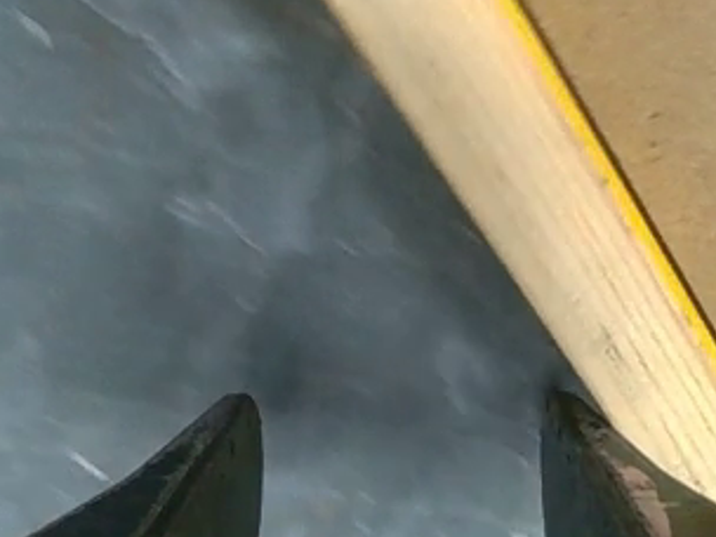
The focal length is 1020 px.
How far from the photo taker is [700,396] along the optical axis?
0.471ft

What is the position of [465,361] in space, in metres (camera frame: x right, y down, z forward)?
(0.016, 0.013, 0.146)

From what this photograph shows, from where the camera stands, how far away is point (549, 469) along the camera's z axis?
13.6cm

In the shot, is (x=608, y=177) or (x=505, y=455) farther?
(x=505, y=455)

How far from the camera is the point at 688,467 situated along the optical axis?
0.150 meters

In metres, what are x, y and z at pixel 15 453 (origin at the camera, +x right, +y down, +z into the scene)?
(-0.055, 0.030, 0.166)

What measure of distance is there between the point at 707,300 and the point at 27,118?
9.4 centimetres

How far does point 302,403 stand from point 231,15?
0.059 meters

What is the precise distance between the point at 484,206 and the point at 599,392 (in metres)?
0.034

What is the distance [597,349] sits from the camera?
0.142m

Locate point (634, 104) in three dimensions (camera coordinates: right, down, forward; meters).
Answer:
(0.034, -0.020, 0.124)

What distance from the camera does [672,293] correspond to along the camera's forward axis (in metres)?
0.136

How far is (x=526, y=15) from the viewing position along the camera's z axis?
0.396ft

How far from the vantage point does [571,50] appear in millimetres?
122

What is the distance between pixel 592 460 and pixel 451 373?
1.61 inches

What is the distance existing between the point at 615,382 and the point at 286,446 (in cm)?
5.1

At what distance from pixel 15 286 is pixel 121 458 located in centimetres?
3.3

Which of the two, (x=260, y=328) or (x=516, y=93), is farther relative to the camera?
(x=260, y=328)

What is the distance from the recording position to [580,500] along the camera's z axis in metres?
0.110

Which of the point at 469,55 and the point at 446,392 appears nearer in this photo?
the point at 469,55

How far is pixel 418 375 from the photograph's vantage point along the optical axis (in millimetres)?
149
